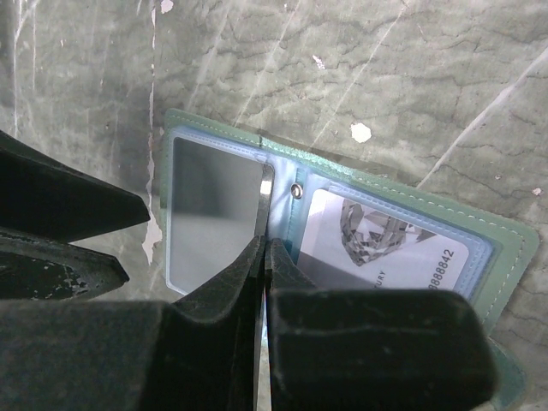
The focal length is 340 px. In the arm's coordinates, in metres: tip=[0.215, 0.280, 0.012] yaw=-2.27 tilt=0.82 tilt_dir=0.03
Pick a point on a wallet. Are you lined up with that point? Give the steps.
Wallet: at (354, 229)
Where the gripper would land, going straight down: (279, 238)
Offset right in the picture ≈ 0.037 m
Offset up in the picture ≈ 0.015 m
Picture right, in the arm's axes = (cos(yaw), sin(yaw)) = (cos(-2.27), sin(-2.27)) = (-0.644, -0.765)
Picture up, in the arm's axes = (-sin(yaw), cos(yaw)) = (0.765, -0.644)
Move = offset right * picture right + offset up * picture up = 0.037 * (-0.644, -0.765) + 0.015 * (0.765, -0.644) = (-0.012, -0.038) m
Target = tip + move = (0.215, 0.280) + (-0.012, -0.038) = (0.203, 0.242) m
Length of the move = sqrt((-0.012)^2 + (-0.038)^2) = 0.040 m
Lined up (within 0.02 m)? 0.040 >= 0.02, so no
